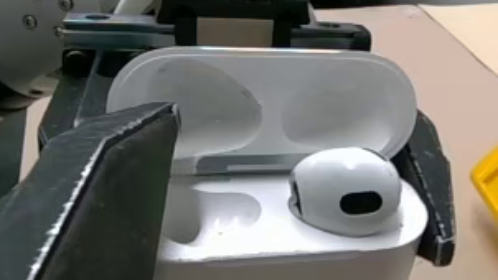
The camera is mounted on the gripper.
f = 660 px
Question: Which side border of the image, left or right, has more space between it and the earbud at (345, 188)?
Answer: Left

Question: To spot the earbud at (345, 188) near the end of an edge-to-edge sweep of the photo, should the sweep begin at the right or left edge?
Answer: Left

